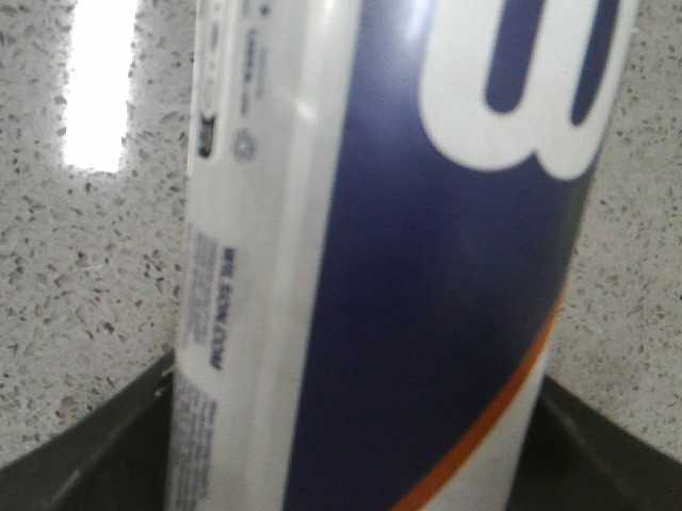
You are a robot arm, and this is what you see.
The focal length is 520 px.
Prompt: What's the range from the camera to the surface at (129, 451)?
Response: Close to 8.4 cm.

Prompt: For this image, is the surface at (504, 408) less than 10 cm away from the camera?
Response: yes

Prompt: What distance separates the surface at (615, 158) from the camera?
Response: Its depth is about 16.7 cm.

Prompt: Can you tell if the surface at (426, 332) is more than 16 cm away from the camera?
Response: no

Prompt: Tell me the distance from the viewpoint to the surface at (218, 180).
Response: 6.5 cm.

